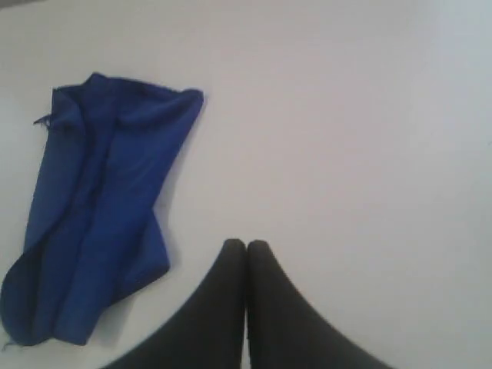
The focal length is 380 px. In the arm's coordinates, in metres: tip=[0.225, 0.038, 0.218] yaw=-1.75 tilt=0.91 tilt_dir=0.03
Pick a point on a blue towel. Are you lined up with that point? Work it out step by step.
Blue towel: pixel (96, 208)
Where the gripper would land if lowered vertically: (304, 341)
Offset right in the picture ≈ -0.203 m
Offset up in the picture ≈ 0.126 m
Picture right, in the arm's axes = (cos(yaw), sin(yaw)) = (cos(-1.75), sin(-1.75)) = (-0.178, -0.984)
Picture up, in the arm's axes = (-sin(yaw), cos(yaw)) = (0.984, -0.178)
Move = offset right * picture right + offset up * picture up = -0.203 * (-0.178, -0.984) + 0.126 * (0.984, -0.178) = (0.160, 0.177) m
Goal = tip + move = (0.225, 0.038) + (0.160, 0.177) = (0.385, 0.215) m
Distance to move = sqrt(0.160^2 + 0.177^2) = 0.239 m
Lined up (within 0.02 m)? 0.239 >= 0.02, so no
